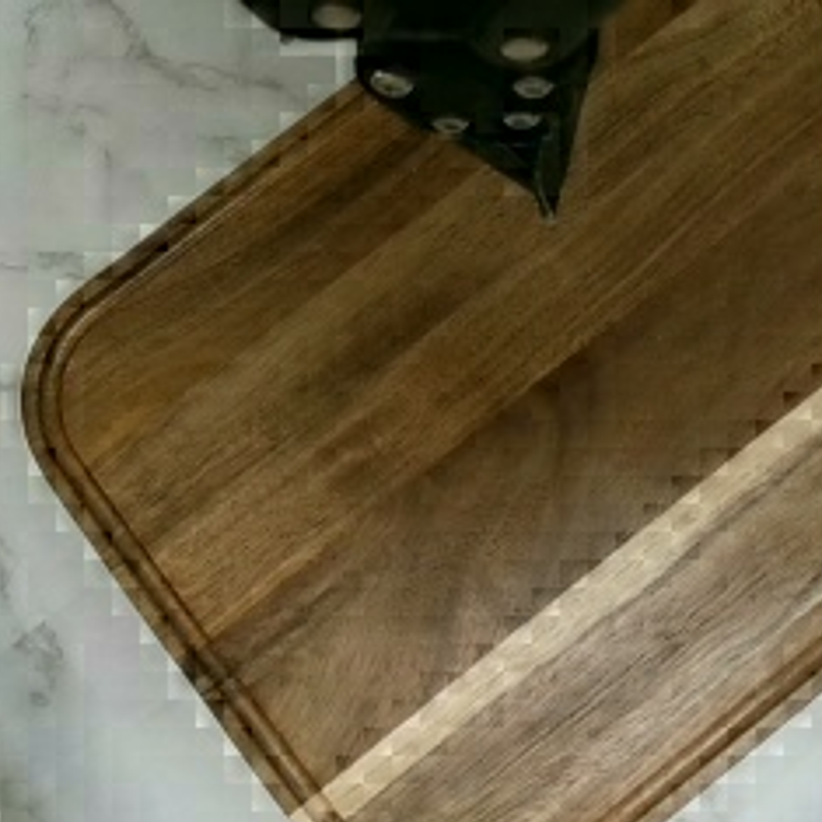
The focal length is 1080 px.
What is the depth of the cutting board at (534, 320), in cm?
44.7
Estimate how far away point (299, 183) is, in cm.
45.8
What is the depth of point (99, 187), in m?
0.470
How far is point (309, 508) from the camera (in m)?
0.436
